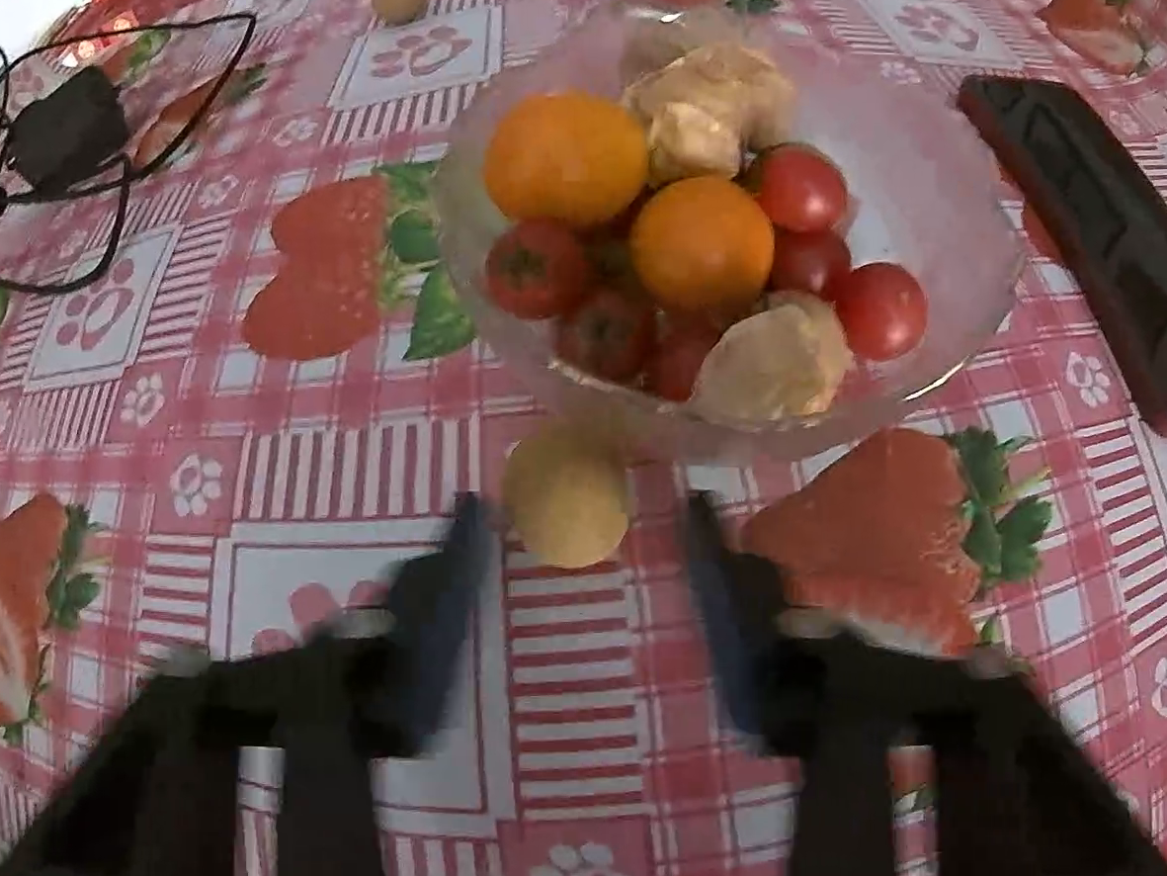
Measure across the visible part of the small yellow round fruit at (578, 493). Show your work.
True size: about 2.6 cm
Edge pixels: (500, 493), (631, 493)
Apparent size = 631 - 500 = 131 px
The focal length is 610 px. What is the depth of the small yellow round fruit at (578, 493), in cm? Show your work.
Depth = focal length * true size / apparent size = 610 * 2.6 / 131 = 12.1 cm
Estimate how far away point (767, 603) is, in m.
0.083
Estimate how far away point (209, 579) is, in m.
0.125
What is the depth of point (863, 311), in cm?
12.2
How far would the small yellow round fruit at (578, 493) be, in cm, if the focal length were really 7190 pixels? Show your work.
Depth = focal length * true size / apparent size = 7190 * 2.6 / 131 = 142.7 cm
